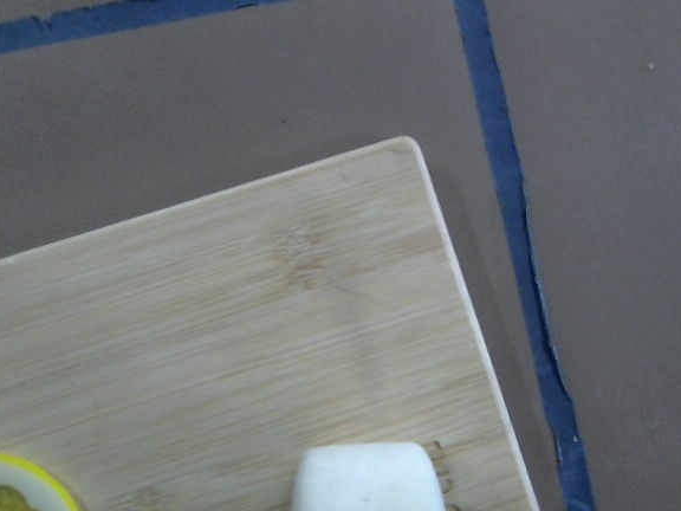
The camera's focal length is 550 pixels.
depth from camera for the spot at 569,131 Approximately 17.7 cm
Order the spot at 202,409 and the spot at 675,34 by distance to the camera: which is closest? The spot at 202,409
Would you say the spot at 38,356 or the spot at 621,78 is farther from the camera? The spot at 621,78
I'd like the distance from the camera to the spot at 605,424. Approximately 17.1 cm
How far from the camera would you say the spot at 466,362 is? Approximately 15.7 cm
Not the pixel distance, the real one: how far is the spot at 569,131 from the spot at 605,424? Approximately 9.4 cm
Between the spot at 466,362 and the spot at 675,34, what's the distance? Approximately 13.1 cm
